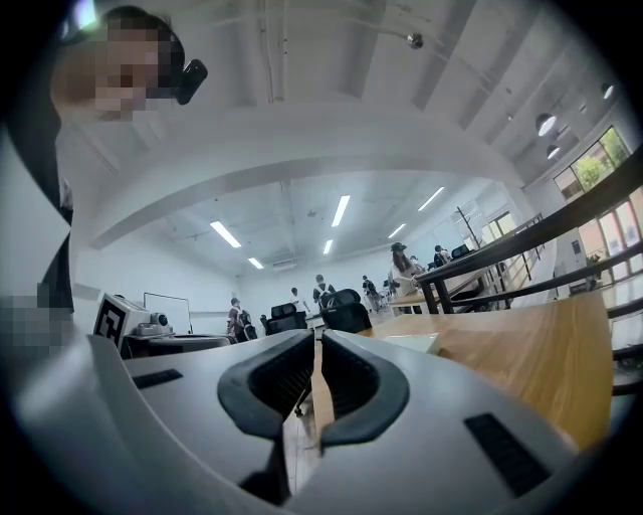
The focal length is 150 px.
Question: So how far away from us is the spot at (184, 225) in this picture?
Answer: 9.6 feet

Question: Using depth, how far is the spot at (211, 322) from the spot at (212, 191)?
Answer: 15.0 feet

Question: Looking at this photo, what's the depth of the spot at (361, 119)?
Answer: 5.0 feet

Question: For this image, determine the depth of the spot at (209, 314).
Answer: 13.1 feet

Question: If you stretched a string from the spot at (361, 119) straight to the spot at (184, 225), how long would it be?
Answer: 13.7 feet

Question: ok so the spot at (354, 145) and the spot at (211, 322), which one is further away from the camera in this shot
Answer: The spot at (211, 322)

Question: Next, the distance between the spot at (209, 314) and the spot at (178, 244).
Answer: 7.6 feet

